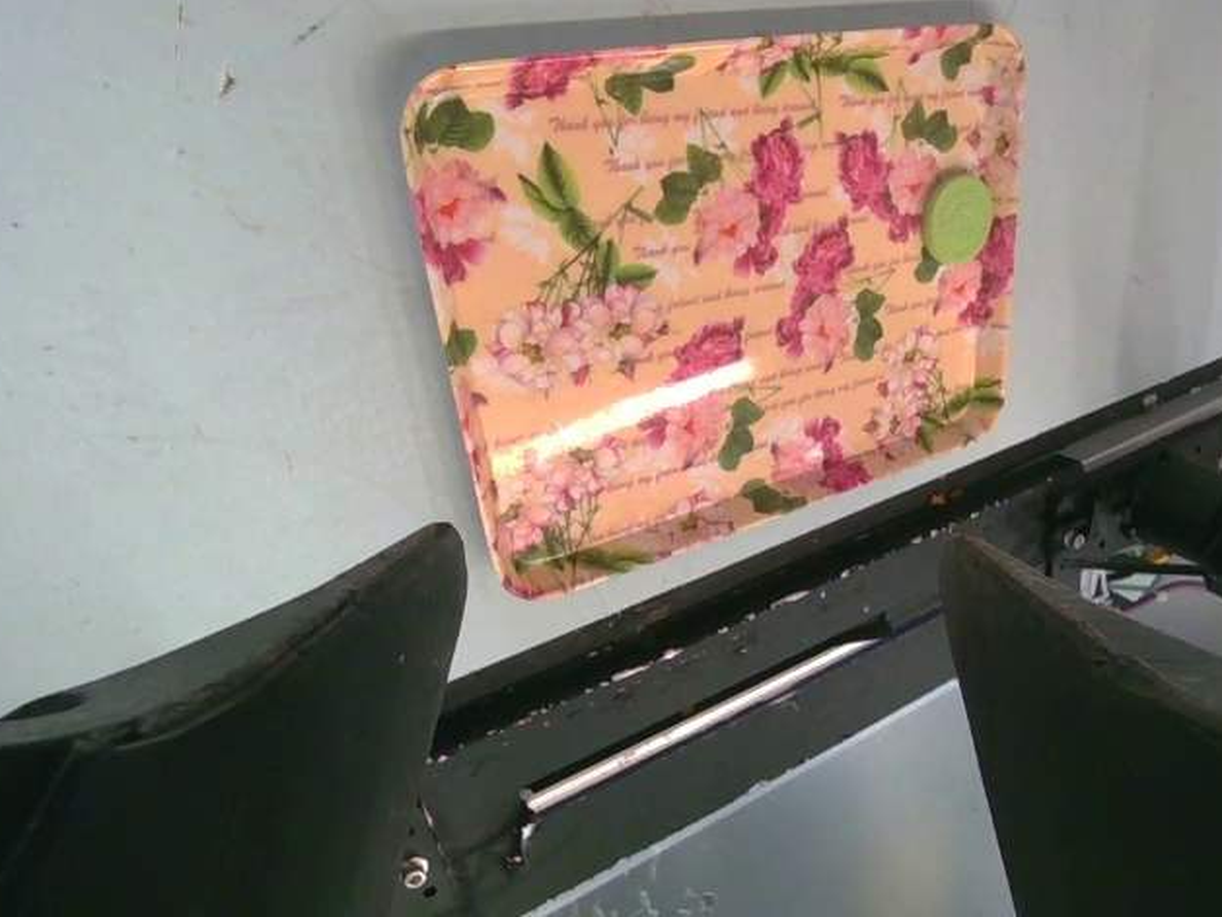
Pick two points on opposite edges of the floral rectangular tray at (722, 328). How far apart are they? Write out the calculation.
Actual size: about 21.3 cm
Opposite edges: (706, 43), (759, 521)
Size in the image = sqrt((759 - 706)^2 + (521 - 43)^2) = 481 px
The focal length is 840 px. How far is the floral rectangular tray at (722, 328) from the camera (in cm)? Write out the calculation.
Depth = focal length * actual size / size in the image = 840 * 21.3 / 481 = 37.2 cm
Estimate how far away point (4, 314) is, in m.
0.252
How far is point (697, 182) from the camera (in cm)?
34.7
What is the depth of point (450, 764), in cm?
38.1
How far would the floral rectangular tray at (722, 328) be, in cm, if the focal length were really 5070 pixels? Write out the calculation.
Depth = focal length * actual size / size in the image = 5070 * 21.3 / 481 = 224.5 cm
